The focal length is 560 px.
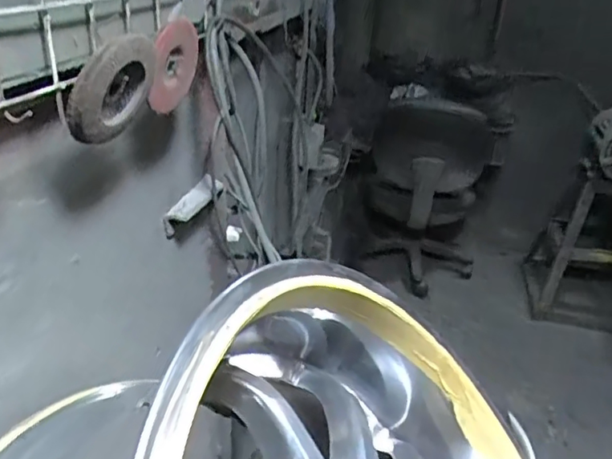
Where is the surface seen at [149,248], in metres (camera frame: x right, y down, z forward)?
(-0.193, 0.023, 0.693)

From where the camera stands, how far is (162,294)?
0.725m

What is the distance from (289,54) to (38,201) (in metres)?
0.744

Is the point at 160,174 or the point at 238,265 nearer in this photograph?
the point at 160,174

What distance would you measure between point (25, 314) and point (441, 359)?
1.266ft

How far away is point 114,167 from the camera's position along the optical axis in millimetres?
588

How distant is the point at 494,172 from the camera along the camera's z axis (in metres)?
1.893

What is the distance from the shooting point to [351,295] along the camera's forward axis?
1.483ft

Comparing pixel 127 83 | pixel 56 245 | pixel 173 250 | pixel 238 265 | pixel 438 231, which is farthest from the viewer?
pixel 438 231

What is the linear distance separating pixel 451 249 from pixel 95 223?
1.708 meters

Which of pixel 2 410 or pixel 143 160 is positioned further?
pixel 143 160

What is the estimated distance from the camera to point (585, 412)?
1612mm

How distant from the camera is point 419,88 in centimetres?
171.7

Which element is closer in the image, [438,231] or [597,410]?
[597,410]

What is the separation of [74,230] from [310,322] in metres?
0.255

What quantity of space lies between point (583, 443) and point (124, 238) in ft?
4.640

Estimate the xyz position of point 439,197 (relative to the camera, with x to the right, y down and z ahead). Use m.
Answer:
(0.447, -0.108, 1.876)

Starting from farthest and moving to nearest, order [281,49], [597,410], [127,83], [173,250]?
[597,410], [281,49], [173,250], [127,83]

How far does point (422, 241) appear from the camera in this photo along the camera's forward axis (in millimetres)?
2051

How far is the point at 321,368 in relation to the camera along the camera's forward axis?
1.720 feet

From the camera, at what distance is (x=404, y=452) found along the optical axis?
1.731ft

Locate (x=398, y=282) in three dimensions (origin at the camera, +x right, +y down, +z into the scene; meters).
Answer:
(0.308, 0.175, 1.876)

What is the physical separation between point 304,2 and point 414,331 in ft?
2.678
